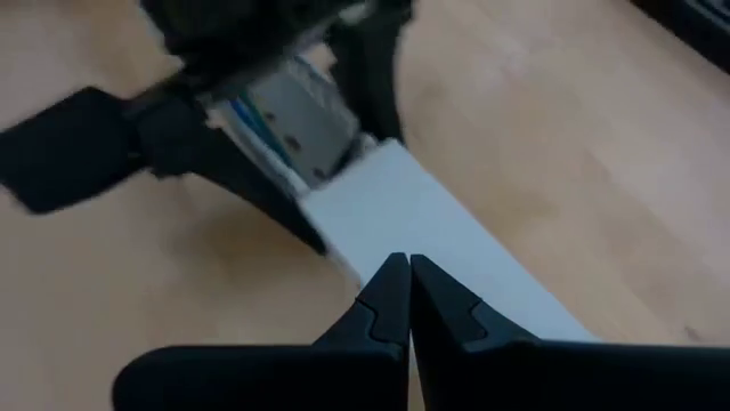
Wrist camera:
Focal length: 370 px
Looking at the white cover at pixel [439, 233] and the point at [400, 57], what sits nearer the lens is the white cover at pixel [439, 233].
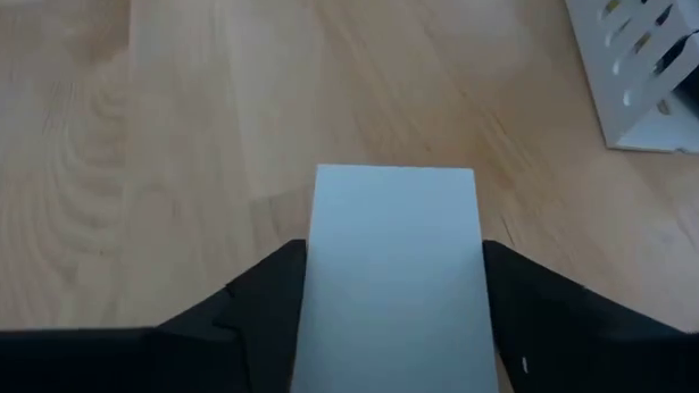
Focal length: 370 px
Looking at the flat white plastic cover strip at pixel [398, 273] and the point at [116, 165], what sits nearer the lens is the flat white plastic cover strip at pixel [398, 273].
